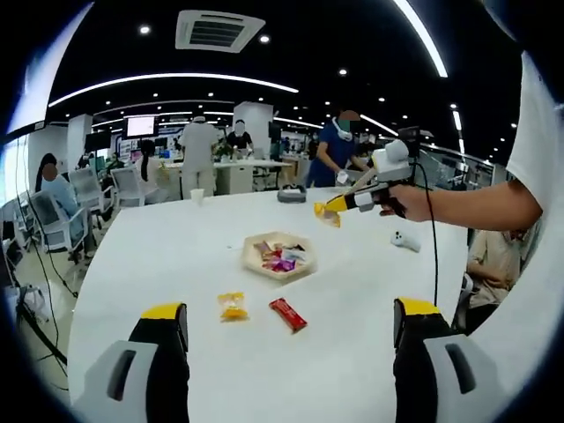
Is point column 255, row 166 nearer the camera than point column 308, row 315 is? No
Camera distance of point column 232, row 238 in metres? Reply in plain English. I'd say 0.602 m.
Ranking point column 410, row 273 and point column 132, row 181 by distance from the camera, which comes out farther? Reply in plain English. Point column 132, row 181 is further.
How far away does point column 241, row 105 sit from the point where this was shot in metres? Reply in plain English. It's about 5.117 m away.
I'm wondering how far point column 308, row 315 is from point column 255, row 166. Report lengths in metres. Reply in plain English. ~2.884 m
Depth to point column 262, row 284, please. Report lengths in metres. Reply in plain English. I'd estimate 0.411 m.
